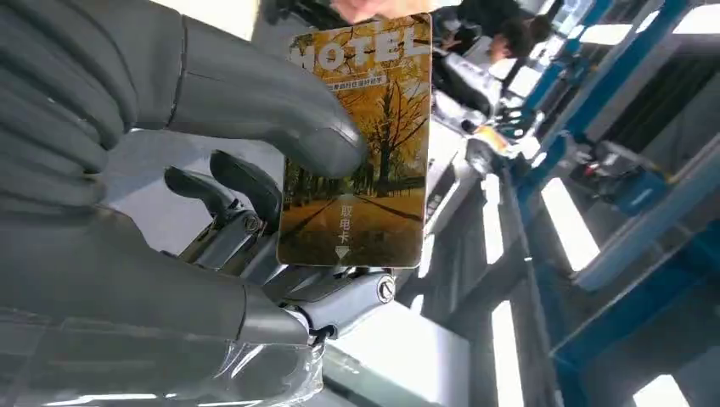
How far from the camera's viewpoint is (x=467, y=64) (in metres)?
2.033

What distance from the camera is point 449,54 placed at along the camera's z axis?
205.2 cm

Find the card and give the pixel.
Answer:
[395, 161]

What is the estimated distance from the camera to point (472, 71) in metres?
2.026
